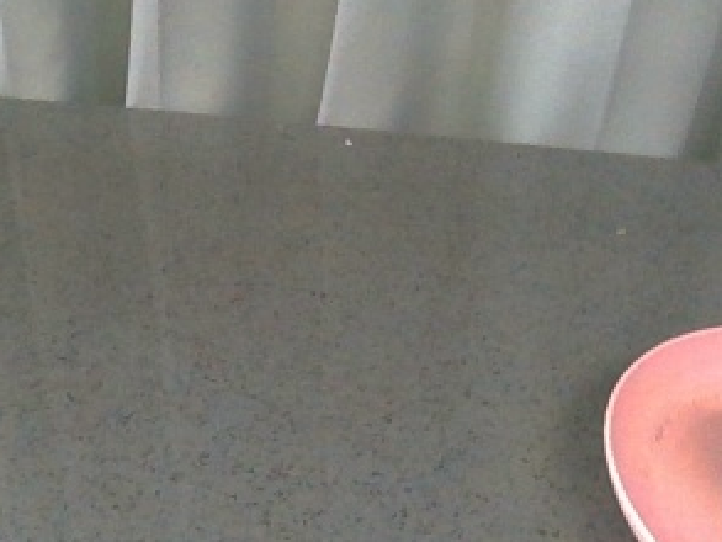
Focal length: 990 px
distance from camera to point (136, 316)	53 cm
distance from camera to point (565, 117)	73 cm
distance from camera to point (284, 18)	72 cm
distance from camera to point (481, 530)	42 cm
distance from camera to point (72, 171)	68 cm
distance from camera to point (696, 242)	64 cm
